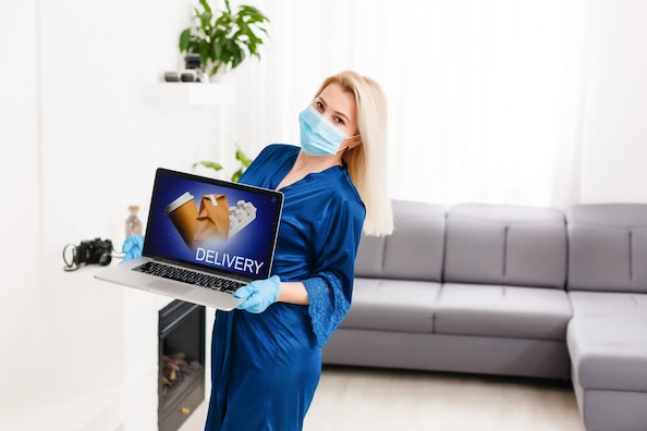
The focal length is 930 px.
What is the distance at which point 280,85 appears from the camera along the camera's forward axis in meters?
5.17

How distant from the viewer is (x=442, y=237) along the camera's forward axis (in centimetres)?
485

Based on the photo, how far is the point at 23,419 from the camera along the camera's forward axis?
9.52 feet

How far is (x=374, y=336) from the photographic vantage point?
4.48 metres

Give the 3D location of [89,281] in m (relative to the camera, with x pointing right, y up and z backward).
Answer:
(-0.81, -0.23, -3.23)

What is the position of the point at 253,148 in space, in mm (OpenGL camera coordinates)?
(-396, 377, -5247)

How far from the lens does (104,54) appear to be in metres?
3.52

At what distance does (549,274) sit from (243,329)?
9.40 ft

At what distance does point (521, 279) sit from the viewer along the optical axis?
15.7 feet

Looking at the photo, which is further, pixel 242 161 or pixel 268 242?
pixel 242 161

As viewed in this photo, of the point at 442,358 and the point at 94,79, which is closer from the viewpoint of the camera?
the point at 94,79

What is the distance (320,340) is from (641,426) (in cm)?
201

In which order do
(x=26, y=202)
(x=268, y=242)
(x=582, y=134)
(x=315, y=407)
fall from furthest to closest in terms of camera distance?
(x=582, y=134)
(x=315, y=407)
(x=26, y=202)
(x=268, y=242)

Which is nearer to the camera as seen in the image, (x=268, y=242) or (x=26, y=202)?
(x=268, y=242)

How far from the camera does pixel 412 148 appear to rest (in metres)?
5.11

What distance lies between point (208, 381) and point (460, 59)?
2.18 m

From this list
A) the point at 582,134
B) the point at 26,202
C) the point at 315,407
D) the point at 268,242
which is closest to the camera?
the point at 268,242

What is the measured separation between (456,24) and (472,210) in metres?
1.01

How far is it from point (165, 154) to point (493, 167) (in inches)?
72.6

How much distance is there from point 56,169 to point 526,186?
108 inches

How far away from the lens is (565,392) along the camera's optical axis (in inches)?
173

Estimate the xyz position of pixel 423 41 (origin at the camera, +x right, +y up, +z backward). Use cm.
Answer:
(54, 94, -504)

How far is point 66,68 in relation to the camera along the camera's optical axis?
3229mm
